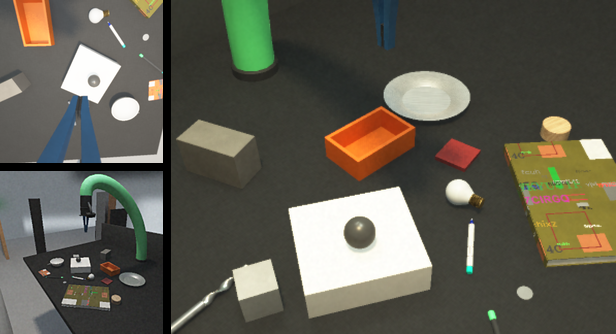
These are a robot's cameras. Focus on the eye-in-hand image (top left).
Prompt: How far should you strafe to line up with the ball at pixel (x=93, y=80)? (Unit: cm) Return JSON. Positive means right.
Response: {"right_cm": 2.0}

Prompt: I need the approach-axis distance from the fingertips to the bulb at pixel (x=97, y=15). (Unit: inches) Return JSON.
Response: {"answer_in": 9.9}

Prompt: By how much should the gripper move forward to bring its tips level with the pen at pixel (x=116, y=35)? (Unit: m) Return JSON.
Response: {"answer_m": 0.281}

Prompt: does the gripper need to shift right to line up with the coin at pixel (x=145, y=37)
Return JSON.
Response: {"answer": true}

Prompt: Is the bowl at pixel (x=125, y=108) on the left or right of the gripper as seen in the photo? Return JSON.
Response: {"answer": "right"}

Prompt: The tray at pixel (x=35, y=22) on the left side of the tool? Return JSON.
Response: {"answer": true}

